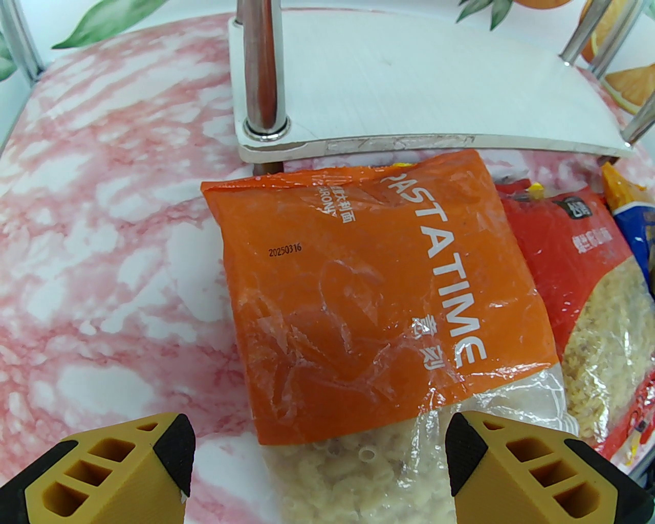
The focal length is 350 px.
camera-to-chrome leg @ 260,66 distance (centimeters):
15.4
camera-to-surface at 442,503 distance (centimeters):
13.0
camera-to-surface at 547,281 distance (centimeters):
18.2
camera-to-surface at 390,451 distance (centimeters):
13.6
